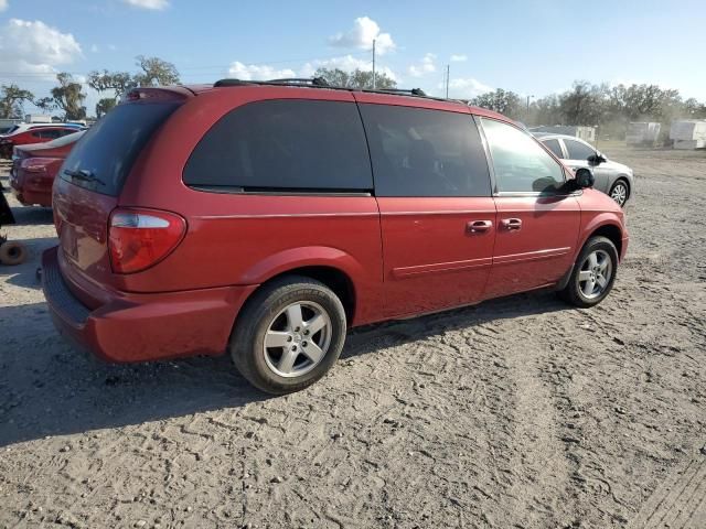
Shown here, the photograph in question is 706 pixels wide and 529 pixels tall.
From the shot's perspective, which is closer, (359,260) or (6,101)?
(359,260)

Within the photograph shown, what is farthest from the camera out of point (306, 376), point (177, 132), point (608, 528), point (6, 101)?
point (6, 101)

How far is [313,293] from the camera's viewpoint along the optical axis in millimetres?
3225

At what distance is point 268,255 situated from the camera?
302 cm

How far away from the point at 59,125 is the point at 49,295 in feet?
58.6

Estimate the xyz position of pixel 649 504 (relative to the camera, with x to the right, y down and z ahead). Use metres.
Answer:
(1.39, 1.13, 2.52)

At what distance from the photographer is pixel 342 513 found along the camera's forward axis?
93.9 inches

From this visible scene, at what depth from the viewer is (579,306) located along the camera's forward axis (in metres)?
5.10

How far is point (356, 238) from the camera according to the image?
3.35 metres

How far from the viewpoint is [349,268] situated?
3361mm

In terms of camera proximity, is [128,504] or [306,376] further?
[306,376]

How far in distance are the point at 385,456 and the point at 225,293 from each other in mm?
1219

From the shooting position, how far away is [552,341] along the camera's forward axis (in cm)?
434

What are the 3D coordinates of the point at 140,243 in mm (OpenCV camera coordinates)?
(-1053, -107, 2656)

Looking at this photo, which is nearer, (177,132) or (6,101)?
(177,132)

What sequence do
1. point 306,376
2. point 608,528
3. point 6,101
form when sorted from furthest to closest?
point 6,101 > point 306,376 > point 608,528

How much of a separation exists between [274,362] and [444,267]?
1393 mm

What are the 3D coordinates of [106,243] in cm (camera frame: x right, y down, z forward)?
(-125, -11, 272)

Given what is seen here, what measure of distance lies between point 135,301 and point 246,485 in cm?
107

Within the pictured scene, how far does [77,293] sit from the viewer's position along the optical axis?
3.09 metres

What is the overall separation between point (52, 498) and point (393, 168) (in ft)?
8.60

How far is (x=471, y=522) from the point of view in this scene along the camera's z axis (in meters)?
2.36

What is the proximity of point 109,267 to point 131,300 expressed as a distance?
0.21 m
